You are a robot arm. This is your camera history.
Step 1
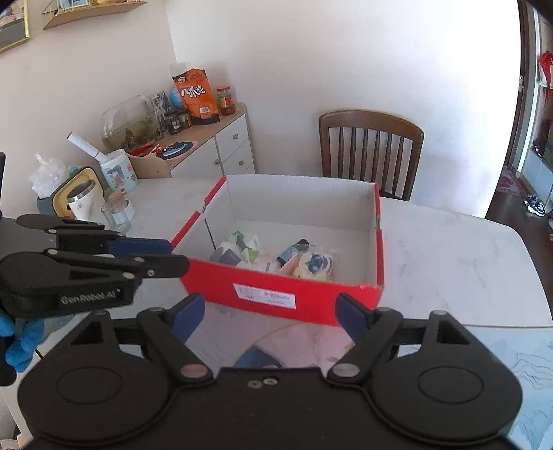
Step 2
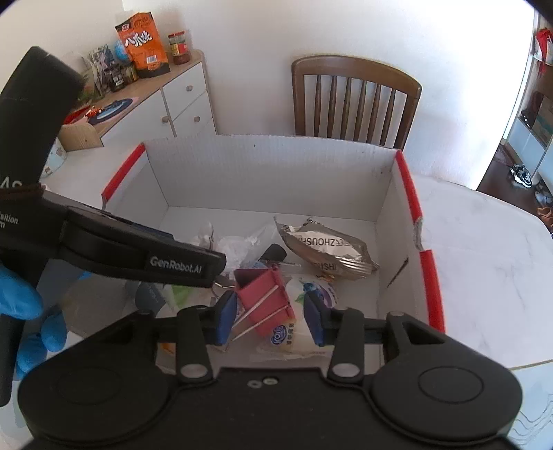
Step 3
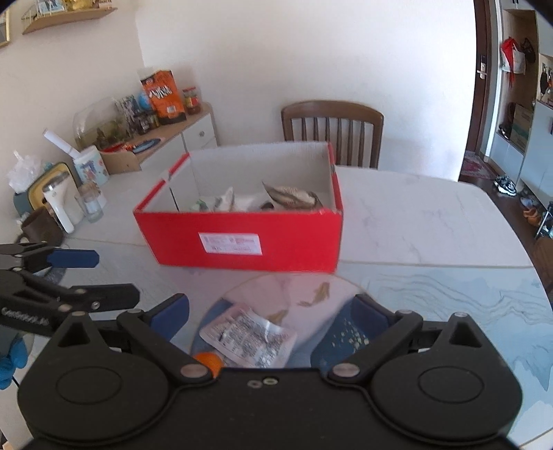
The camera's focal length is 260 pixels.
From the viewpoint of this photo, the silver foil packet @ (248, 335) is 274 millimeters away.
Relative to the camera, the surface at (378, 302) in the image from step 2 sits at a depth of 238 millimeters.
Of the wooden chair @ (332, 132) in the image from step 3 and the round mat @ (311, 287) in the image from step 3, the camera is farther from the wooden chair.
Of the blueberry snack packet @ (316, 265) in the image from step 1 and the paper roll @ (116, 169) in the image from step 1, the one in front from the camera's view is the blueberry snack packet.
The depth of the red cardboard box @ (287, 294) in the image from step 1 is 306 millimeters.
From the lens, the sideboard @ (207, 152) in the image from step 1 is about 918 millimeters away.
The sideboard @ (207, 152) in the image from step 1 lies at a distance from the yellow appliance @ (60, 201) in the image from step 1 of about 563 millimeters.
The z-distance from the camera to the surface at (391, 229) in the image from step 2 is 227 millimeters.
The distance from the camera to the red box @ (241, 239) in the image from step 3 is 326 millimeters.
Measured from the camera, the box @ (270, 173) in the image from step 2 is 270 millimeters away.
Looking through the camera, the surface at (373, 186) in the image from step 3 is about 504 millimeters away.
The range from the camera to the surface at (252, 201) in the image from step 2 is 308 millimeters.
